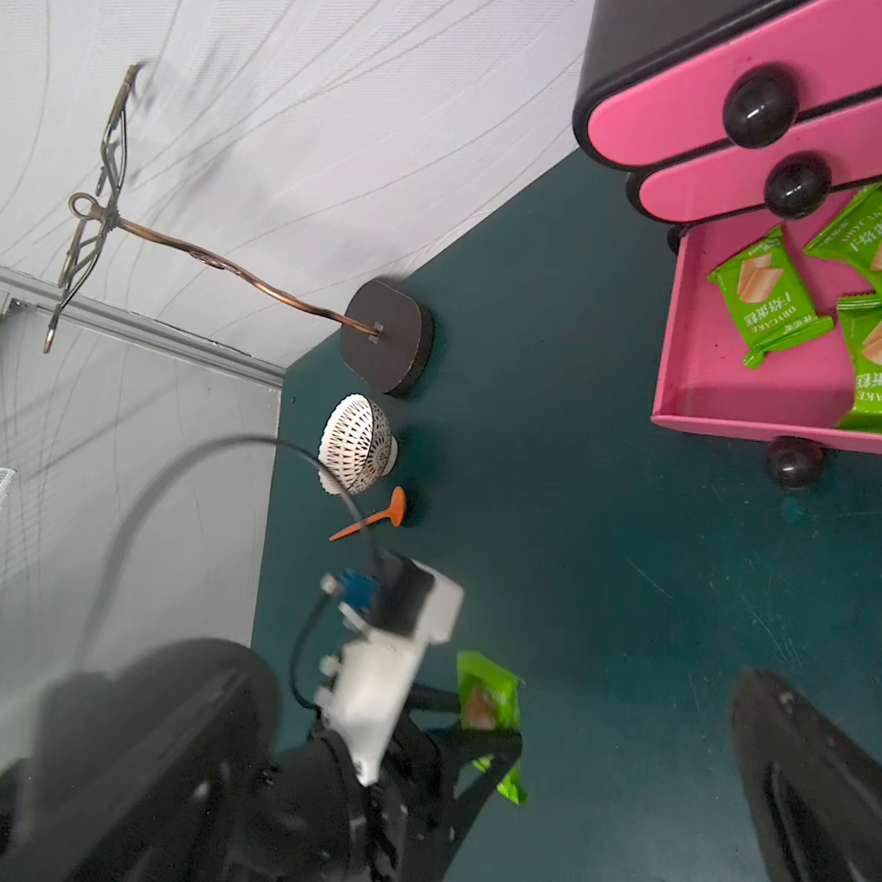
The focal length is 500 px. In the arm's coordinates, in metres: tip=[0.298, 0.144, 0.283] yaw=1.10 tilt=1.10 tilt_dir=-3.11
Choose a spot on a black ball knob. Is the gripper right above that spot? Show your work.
Black ball knob: pixel (793, 460)
Spot straight below the gripper: (822, 688)
Gap right in the picture ≈ 0.018 m, after correcting for the viewing angle (in raw pixels, the point is left of the landing spot)
Gap up in the picture ≈ 0.110 m
Picture right, in the arm's axes = (cos(yaw), sin(yaw)) = (cos(1.10), sin(1.10)) = (0.454, 0.891)
Picture up, in the arm's axes = (-sin(yaw), cos(yaw)) = (-0.891, 0.454)
Move = gap right · picture right + gap up · picture up = 0.018 · (0.454, 0.891) + 0.110 · (-0.891, 0.454) = (-0.090, 0.066) m
New position = tip + move = (0.298, 0.144) + (-0.090, 0.066) = (0.208, 0.210) m
Distance to move = √((-0.090)² + 0.066²) = 0.112 m
Lined up (within 0.02 m)? 0.112 ≥ 0.02, so no
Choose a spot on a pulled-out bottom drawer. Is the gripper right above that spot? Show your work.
Pulled-out bottom drawer: pixel (721, 380)
Spot straight below the gripper: (822, 688)
Gap right in the picture ≈ -0.016 m
Gap up in the picture ≈ 0.181 m
Picture right, in the arm's axes = (cos(yaw), sin(yaw)) = (cos(1.10), sin(1.10)) = (0.454, 0.891)
Picture up, in the arm's axes = (-sin(yaw), cos(yaw)) = (-0.891, 0.454)
Move = gap right · picture right + gap up · picture up = -0.016 · (0.454, 0.891) + 0.181 · (-0.891, 0.454) = (-0.169, 0.068) m
New position = tip + move = (0.298, 0.144) + (-0.169, 0.068) = (0.129, 0.212) m
Distance to move = √((-0.169)² + 0.068²) = 0.182 m
Lined up (within 0.02 m)? 0.182 ≥ 0.02, so no
